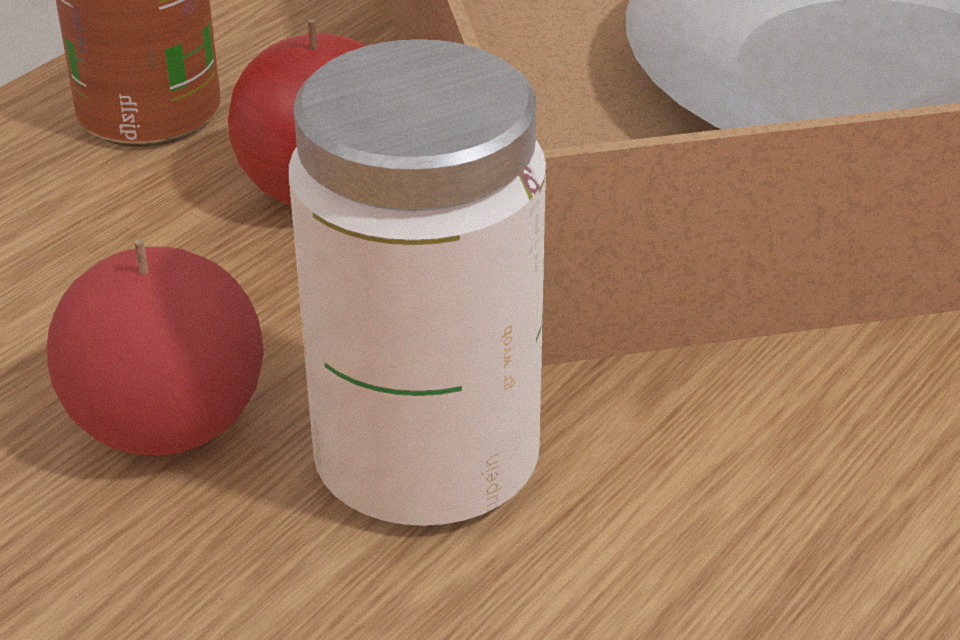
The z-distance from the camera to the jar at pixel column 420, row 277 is 41.2 cm.
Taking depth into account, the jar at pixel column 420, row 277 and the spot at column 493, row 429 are 5.7 cm apart.
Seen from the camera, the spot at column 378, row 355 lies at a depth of 42.9 cm.
